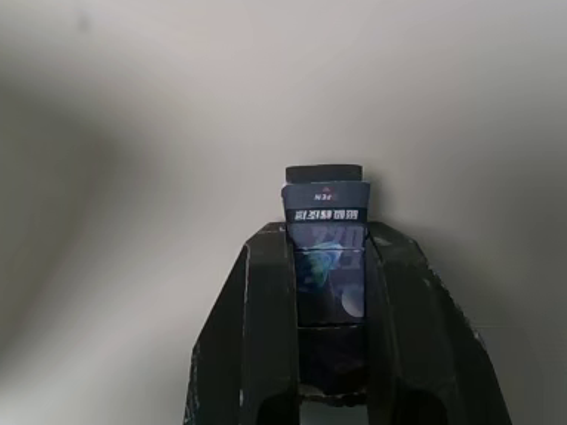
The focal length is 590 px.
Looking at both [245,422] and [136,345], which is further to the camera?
[136,345]

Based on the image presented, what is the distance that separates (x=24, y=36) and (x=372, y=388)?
0.340ft

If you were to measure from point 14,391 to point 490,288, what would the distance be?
9.7 centimetres

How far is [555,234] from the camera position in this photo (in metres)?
0.117

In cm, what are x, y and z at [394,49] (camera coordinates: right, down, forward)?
(2.4, -3.5, 12.4)

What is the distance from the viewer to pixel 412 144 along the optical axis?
12.0 cm

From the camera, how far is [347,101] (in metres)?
0.122

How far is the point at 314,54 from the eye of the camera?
0.124 meters

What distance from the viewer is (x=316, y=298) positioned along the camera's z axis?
4.12 inches

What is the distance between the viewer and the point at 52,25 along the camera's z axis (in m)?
0.127

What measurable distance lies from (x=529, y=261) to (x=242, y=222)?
0.058m

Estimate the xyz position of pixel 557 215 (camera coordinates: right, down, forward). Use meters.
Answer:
(0.055, 0.001, 0.118)

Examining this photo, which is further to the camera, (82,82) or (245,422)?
(82,82)

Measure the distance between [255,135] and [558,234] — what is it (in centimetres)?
6.5

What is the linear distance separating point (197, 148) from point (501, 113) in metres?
0.064

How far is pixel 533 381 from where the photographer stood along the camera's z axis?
11.3 centimetres

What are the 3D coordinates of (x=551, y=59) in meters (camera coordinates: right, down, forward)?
(0.056, -0.032, 0.122)

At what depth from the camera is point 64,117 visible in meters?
0.124

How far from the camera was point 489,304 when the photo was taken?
4.55 inches
